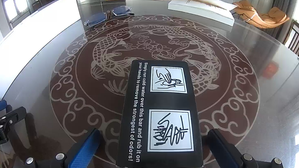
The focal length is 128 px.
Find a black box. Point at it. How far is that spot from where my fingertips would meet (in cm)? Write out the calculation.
Where the fingertips would meet: pixel (153, 128), depth ≈ 12.9 cm
Black box: pixel (159, 116), depth ≈ 9.8 cm
Ahead = object depth - fingertip depth = 9.8 - 12.9 = -3.1 cm
Right of the fingertips ≈ 0.5 cm
Down from the fingertips ≈ -1.9 cm
Distance = √(ahead² + right² + down²) = √((-3.1)² + 0.5² + (-1.9)²) = 3.7 cm
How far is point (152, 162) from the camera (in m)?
0.077
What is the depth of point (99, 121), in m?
0.125
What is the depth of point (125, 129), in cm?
9.1
